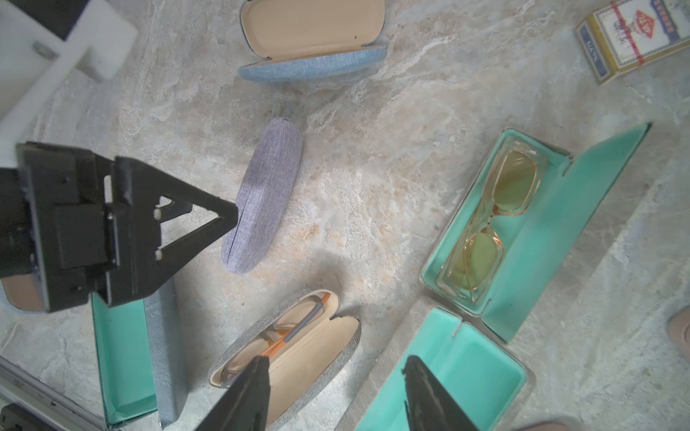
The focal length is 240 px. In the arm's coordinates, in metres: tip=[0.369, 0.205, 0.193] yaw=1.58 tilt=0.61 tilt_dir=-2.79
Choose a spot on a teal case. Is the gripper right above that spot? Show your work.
Teal case: at (537, 235)
Where the gripper would land: (373, 291)
Offset right in the picture ≈ 0.143 m
Offset up in the picture ≈ 0.055 m
Picture right, in the arm's axes = (cos(yaw), sin(yaw)) = (cos(1.58), sin(1.58)) = (-0.009, 1.000)
Picture up, in the arm's axes = (-sin(yaw), cos(yaw)) = (-1.000, -0.009)
Move = offset right × picture right + offset up × picture up = 0.143 × (-0.009, 1.000) + 0.055 × (-1.000, -0.009) = (-0.056, 0.143) m
Goal = tip + move = (0.369, 0.205) + (-0.056, 0.143) = (0.313, 0.348) m
Length of the move = √((-0.056)² + 0.143²) = 0.154 m
Lined up (within 0.02 m)? 0.154 ≥ 0.02, so no
